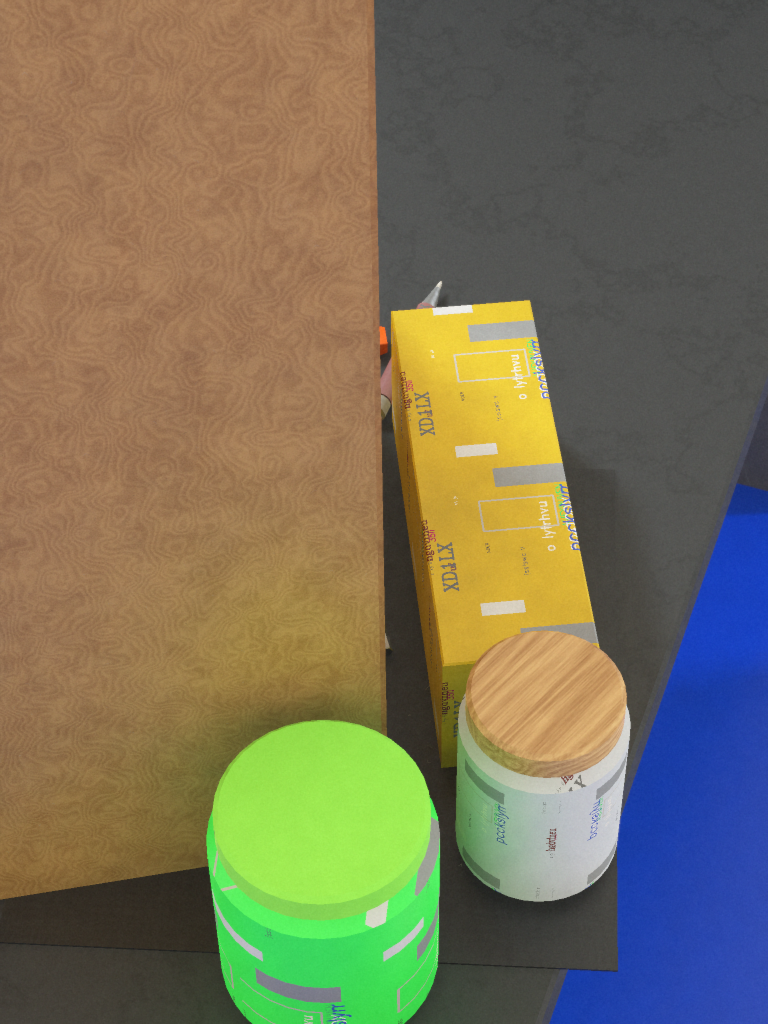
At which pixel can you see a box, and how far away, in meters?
(481, 492), 1.003 meters

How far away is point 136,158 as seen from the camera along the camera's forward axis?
680mm

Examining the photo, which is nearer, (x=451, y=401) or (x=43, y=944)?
(x=43, y=944)

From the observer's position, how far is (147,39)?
2.127 ft

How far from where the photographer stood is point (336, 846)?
84.6 cm

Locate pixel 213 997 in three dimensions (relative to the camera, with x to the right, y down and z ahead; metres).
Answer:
(-0.067, 0.192, 0.933)

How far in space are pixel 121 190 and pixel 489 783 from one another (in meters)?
0.313

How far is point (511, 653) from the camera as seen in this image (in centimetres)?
91.0

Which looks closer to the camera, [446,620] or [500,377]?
[446,620]

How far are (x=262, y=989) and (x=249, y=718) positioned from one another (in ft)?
0.333

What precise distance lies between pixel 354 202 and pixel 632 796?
1229 millimetres

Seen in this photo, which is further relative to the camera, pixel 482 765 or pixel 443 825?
pixel 443 825

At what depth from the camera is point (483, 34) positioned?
1.319 meters

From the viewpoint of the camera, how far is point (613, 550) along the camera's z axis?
1.076 meters

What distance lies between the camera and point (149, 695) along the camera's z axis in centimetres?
87.5

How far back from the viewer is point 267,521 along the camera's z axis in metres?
0.812

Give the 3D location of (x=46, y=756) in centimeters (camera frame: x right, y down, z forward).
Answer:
(-12.8, 9.2, 89.2)

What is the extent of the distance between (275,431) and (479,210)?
1.556 ft
